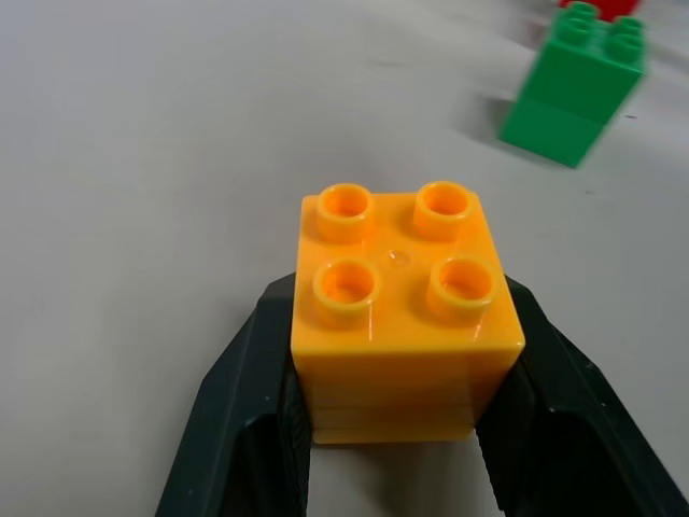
camera distance: the spot at x=529, y=170 less than the spot at x=369, y=432? (Y/N)
N

Can you see whether the spot at x=549, y=138 or the spot at x=68, y=443 is farther from the camera?
My answer is the spot at x=549, y=138.

In this photo, does the spot at x=278, y=363 lie less than 9.3 centimeters from the point the shot was taken from? (Y/N)
Y

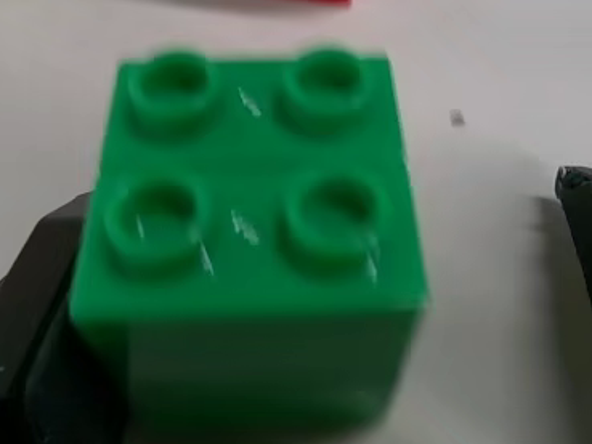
camera distance: the spot at x=31, y=252 less than the spot at x=501, y=177? (Y/N)
Y

In this photo, does the spot at x=201, y=390 lie less than 18 centimeters from the point the shot was taken from? (Y/N)
Y

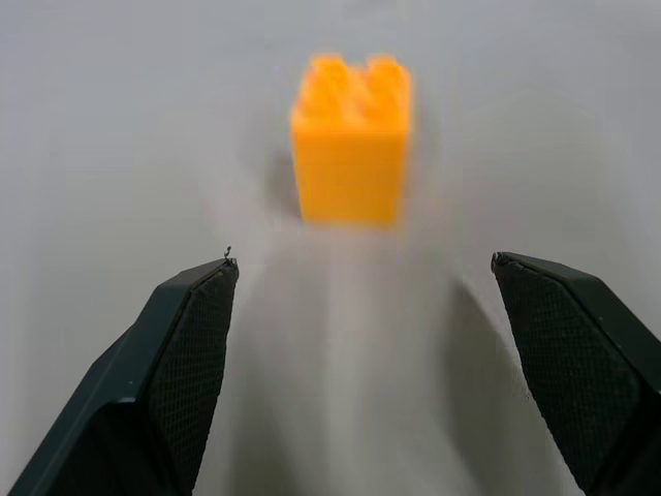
camera distance: the spot at x=592, y=467 less than the spot at x=243, y=444? (Y/N)
Y

In this photo, does the spot at x=571, y=332 lie less than 10 centimeters from the point the shot was taken from? (Y/N)
Y

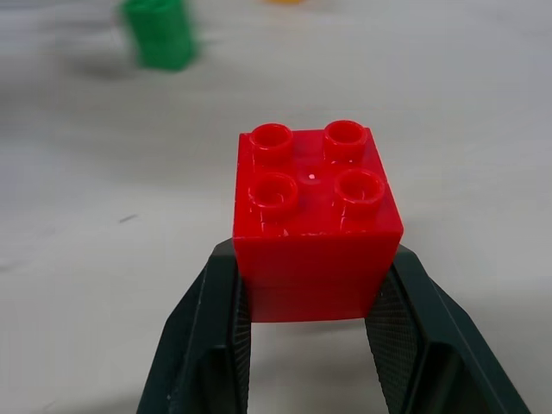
camera distance: the spot at x=473, y=334 less than the spot at x=128, y=22? (Y/N)
Y

In this photo, does the spot at x=218, y=270 lie less than 3.1 centimeters from the point the shot was taken from? (Y/N)
N

